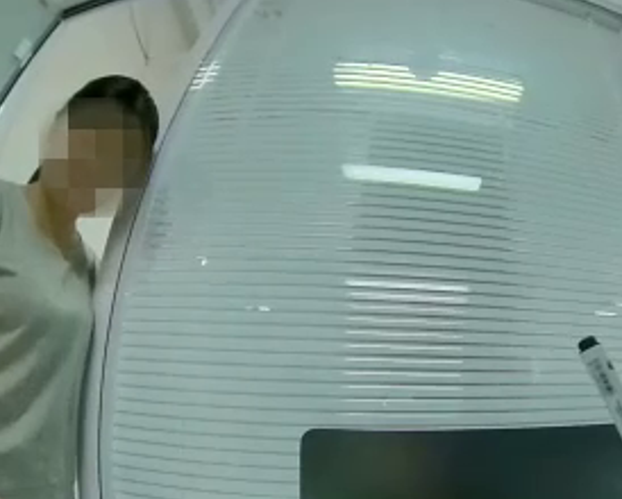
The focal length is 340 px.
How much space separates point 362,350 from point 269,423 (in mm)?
182

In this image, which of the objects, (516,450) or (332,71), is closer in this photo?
(516,450)

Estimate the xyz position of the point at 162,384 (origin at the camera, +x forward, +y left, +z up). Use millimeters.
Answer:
(569, 256, -204)

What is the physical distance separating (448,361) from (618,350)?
0.332 m

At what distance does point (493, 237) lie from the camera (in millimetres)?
561

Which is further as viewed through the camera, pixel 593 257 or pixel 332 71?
pixel 332 71

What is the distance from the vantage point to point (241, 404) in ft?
1.727

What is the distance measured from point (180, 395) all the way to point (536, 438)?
565 mm

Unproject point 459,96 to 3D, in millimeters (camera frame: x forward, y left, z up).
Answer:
(723, -299, 359)

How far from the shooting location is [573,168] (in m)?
0.596

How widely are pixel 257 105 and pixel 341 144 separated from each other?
22.0cm

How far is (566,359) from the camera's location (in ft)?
1.439

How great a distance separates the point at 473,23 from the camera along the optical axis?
852mm

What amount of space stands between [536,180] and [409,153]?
0.262 metres

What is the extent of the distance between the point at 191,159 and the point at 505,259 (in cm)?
63.8

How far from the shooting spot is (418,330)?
518 mm

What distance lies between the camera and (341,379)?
50.9 cm

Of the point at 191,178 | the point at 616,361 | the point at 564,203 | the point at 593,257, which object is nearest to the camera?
the point at 616,361

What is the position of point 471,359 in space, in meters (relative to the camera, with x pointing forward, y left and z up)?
(0.479, -0.243, -0.170)

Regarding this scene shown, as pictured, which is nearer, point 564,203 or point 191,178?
point 564,203

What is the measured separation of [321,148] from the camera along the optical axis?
0.706 meters

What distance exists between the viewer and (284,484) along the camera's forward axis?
18.09 inches

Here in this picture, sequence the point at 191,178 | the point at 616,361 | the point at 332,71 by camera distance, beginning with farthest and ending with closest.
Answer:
1. the point at 332,71
2. the point at 191,178
3. the point at 616,361
